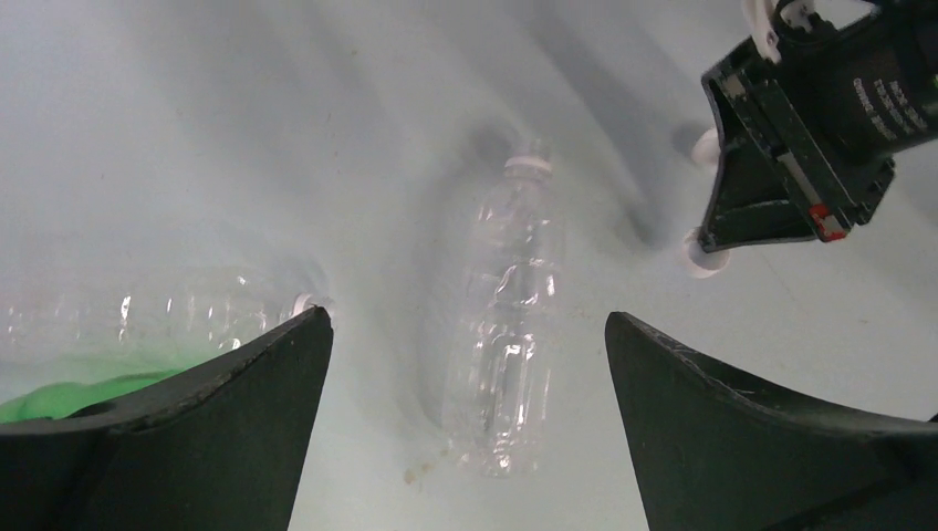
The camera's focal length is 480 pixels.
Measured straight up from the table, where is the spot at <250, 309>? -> approximately 2.1 cm
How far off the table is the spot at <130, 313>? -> approximately 1.6 cm
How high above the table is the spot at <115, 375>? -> approximately 3.0 cm
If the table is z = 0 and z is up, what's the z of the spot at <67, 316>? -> approximately 0.0 cm
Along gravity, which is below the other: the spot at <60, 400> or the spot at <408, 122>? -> the spot at <408, 122>
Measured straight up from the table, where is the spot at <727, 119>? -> approximately 11.3 cm
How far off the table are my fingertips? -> approximately 18.3 cm
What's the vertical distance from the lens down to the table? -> approximately 33.3 cm
